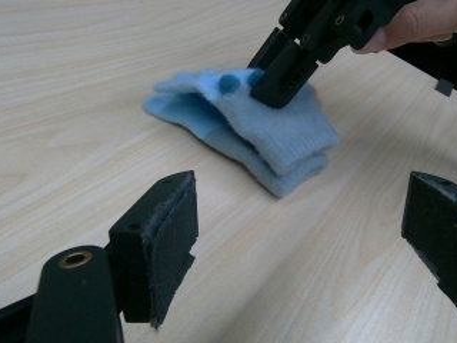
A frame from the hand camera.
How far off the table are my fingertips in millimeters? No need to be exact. around 68 mm
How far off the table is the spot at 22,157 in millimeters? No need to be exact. around 0 mm
